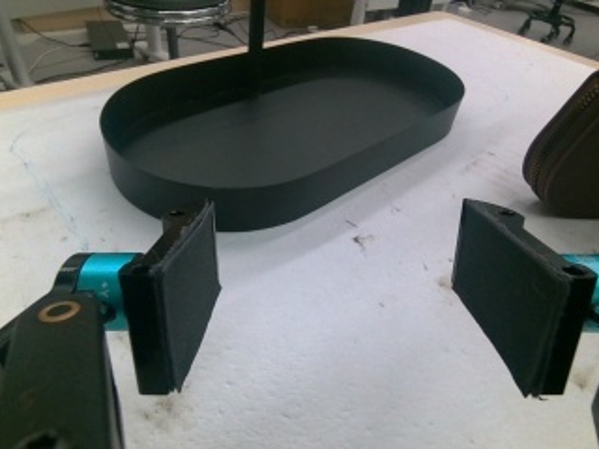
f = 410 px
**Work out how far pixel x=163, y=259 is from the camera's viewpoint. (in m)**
Around 0.078 m

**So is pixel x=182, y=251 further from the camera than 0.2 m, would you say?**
No

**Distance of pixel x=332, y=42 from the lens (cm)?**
Around 38.7 cm

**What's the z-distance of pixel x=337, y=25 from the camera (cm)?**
Around 258.9 cm

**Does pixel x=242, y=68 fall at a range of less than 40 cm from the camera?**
Yes

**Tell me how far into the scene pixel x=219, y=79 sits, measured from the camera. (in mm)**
Around 327 mm

